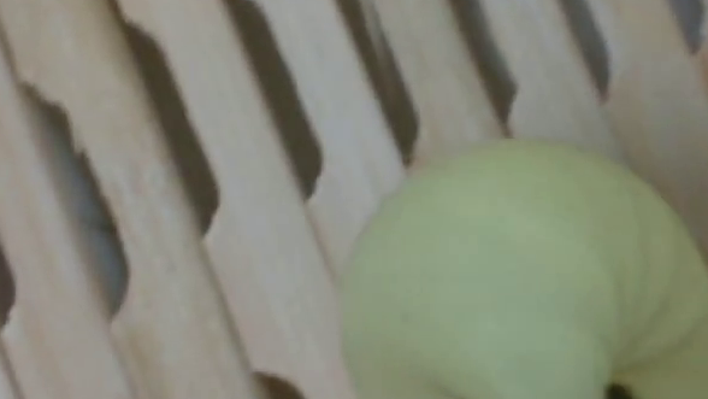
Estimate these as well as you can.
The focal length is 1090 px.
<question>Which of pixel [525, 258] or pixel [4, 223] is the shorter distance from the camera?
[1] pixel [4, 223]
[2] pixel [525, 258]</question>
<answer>2</answer>
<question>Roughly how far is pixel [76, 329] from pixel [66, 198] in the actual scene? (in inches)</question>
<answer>0.7 inches</answer>
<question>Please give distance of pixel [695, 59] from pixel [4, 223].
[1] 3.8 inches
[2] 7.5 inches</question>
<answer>1</answer>
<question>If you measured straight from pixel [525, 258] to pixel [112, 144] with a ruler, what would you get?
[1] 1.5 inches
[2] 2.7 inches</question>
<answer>2</answer>
